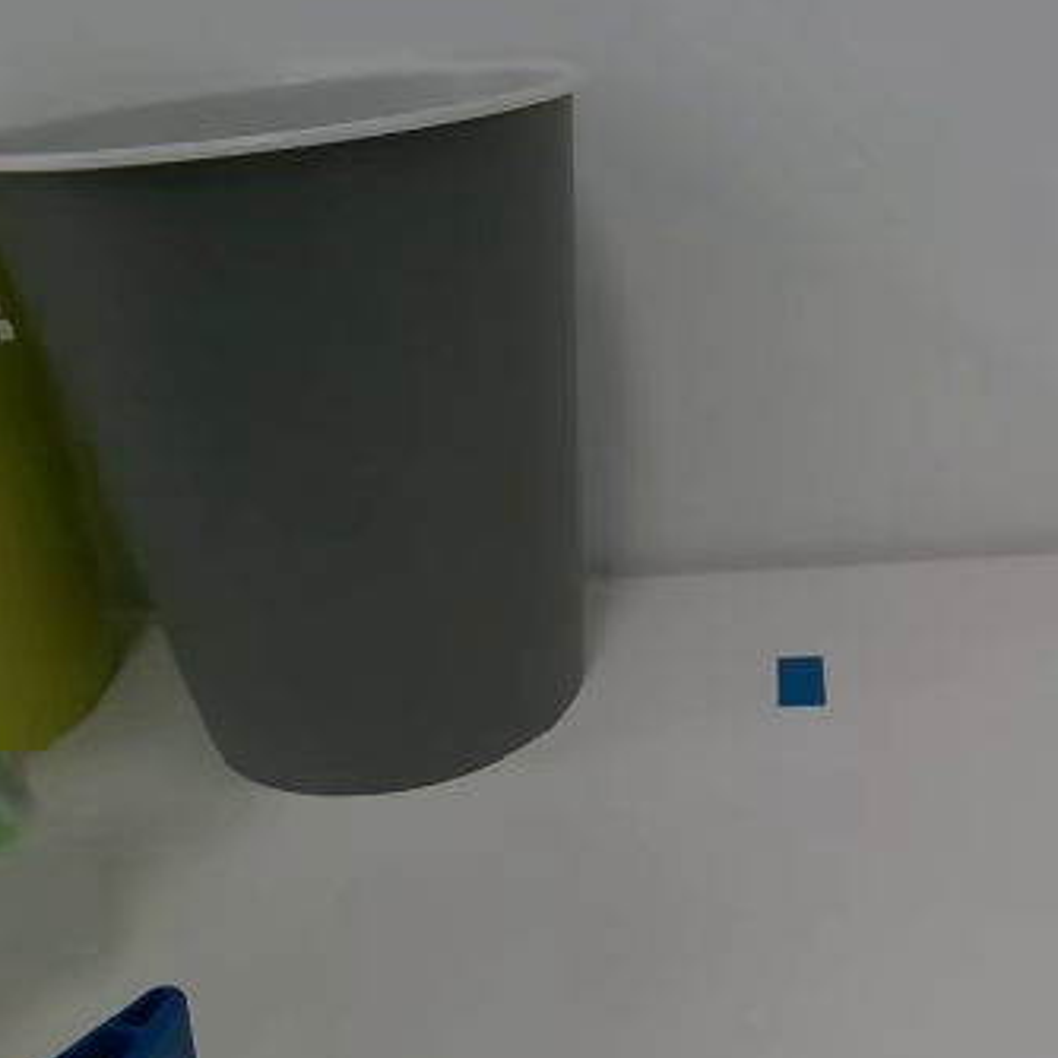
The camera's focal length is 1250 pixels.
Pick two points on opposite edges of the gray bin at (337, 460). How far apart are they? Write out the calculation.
Physical size ≈ 29.0 cm
Edge pixels: (252, 82), (294, 794)
Size in pixels = sqrt((294 - 252)^2 + (794 - 82)^2) = 713 px
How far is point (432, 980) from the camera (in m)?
0.394
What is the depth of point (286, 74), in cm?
50.7
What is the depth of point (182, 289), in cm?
37.3
